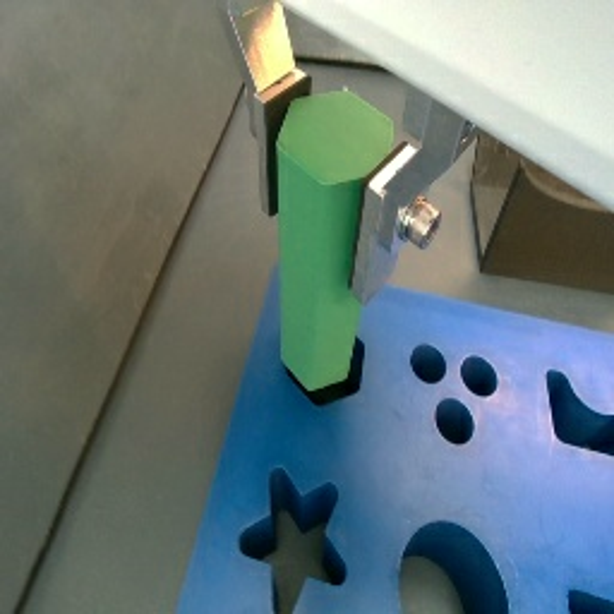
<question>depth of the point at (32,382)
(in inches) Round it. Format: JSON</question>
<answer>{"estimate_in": 8}</answer>
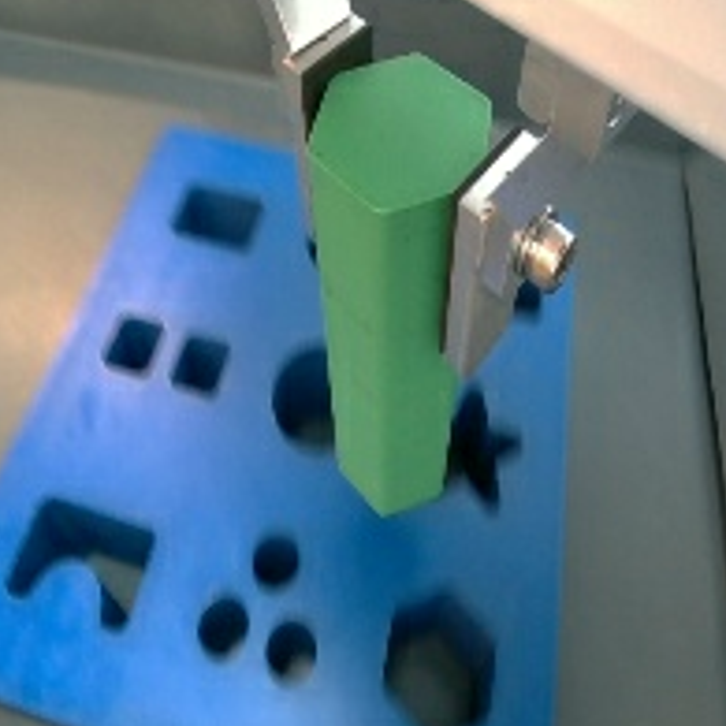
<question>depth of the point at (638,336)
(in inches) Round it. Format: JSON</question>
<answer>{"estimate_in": 13}</answer>
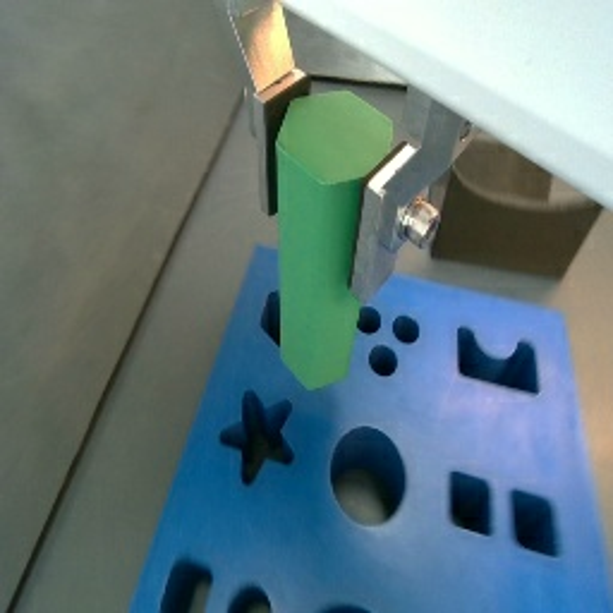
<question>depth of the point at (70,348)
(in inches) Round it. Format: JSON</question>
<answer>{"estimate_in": 11}</answer>
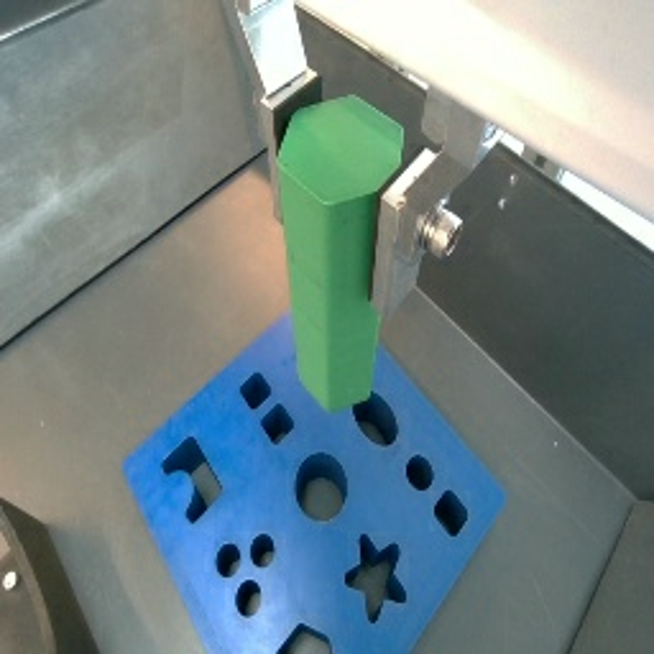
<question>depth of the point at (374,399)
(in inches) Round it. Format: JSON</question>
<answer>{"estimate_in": 15}</answer>
